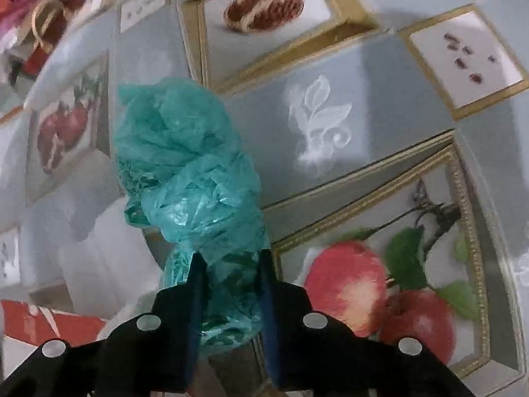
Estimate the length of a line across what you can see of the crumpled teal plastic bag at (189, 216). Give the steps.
Physical size ~ 5.7 cm
Edge pixels: (132, 226), (261, 204)
Size in pixels = sqrt((261 - 132)**2 + (226 - 204)**2) = 131 px
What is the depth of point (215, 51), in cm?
21.8
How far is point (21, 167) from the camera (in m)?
0.295
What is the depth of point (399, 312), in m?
0.124
